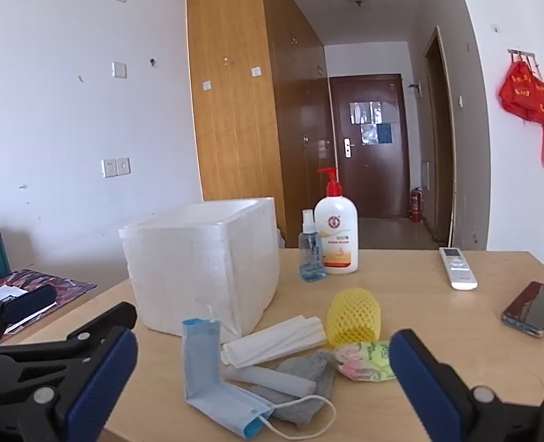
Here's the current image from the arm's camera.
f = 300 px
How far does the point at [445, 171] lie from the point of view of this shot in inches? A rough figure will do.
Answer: 104
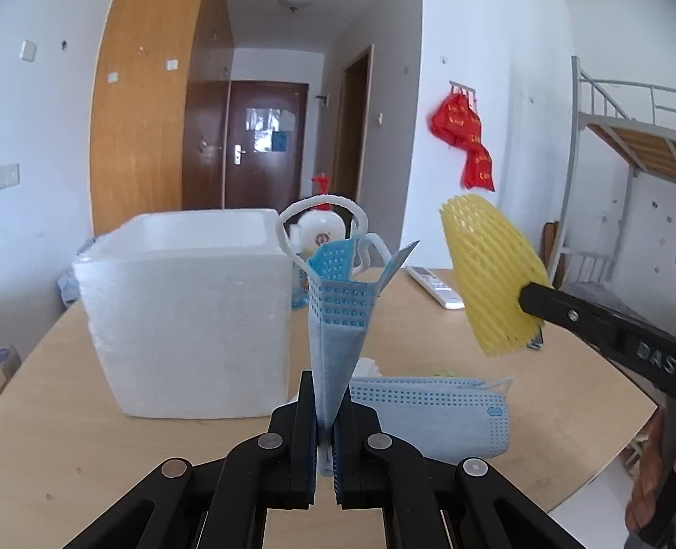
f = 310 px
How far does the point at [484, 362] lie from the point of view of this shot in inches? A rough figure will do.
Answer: 15
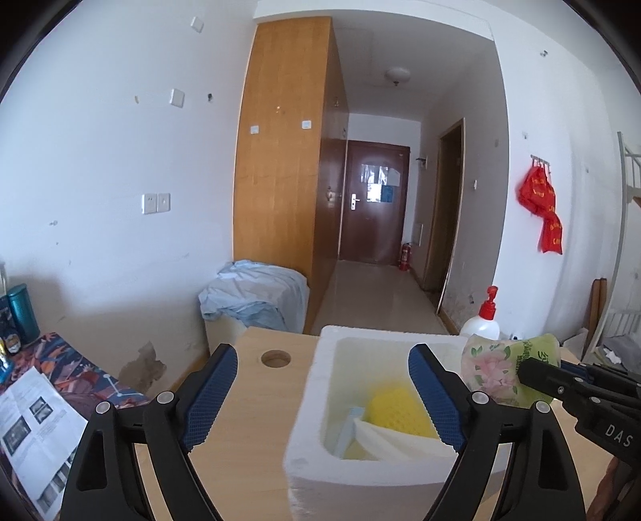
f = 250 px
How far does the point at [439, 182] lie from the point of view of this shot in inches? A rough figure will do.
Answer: 99
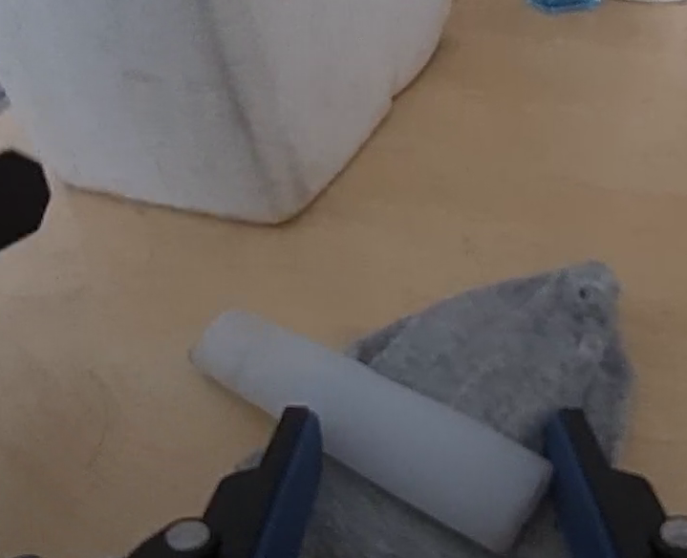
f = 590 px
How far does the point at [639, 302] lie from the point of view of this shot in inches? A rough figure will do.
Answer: 6
